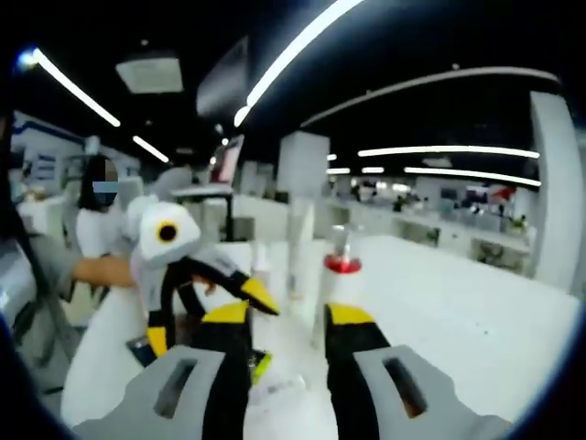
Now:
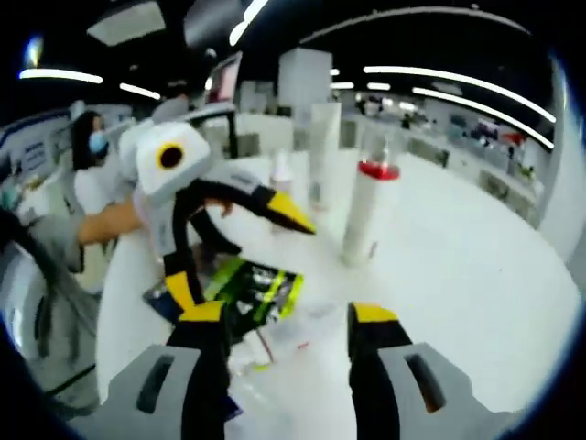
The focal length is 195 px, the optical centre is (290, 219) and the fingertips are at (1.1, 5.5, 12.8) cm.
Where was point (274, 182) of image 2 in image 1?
[254, 272]
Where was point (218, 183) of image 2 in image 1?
[203, 264]
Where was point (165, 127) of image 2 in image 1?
[166, 205]
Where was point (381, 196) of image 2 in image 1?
[342, 288]
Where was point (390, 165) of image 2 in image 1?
[351, 259]
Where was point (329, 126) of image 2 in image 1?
[304, 223]
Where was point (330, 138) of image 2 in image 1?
[305, 234]
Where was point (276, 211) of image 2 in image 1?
[248, 293]
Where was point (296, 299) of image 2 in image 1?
[262, 374]
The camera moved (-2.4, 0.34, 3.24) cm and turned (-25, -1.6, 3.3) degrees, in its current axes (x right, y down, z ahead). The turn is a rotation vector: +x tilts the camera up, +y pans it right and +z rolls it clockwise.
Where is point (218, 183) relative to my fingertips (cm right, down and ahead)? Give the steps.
In image 1: (203, 264)
Lens distortion: small
Without the rotation = (203, 264) rotated by (25, 1.6, -3.3) degrees = (210, 182)
Parallax in x = 210 - 218 = -8 px, too small to triangulate
Estimated depth ≈ 18.1 cm
Right of the camera ≈ -7.1 cm
Down from the camera ≈ -3.6 cm
Offset = (right, down, depth) - fingertips = (-7.1, -3.6, 18.1) - (1.1, 5.5, 12.8) = (-8.2, -9.1, 5.3) cm
Between the fingers? no
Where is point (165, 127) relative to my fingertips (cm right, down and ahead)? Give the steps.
In image 1: (166, 205)
Lens distortion: too large to triangulate
Estimated depth ≈ 13.4 cm
Right of the camera ≈ -11.2 cm
Down from the camera ≈ -8.2 cm
Offset = (right, down, depth) - fingertips = (-11.2, -8.2, 13.4) - (1.1, 5.5, 12.8) = (-12.3, -13.7, 0.6) cm
Between the fingers? no
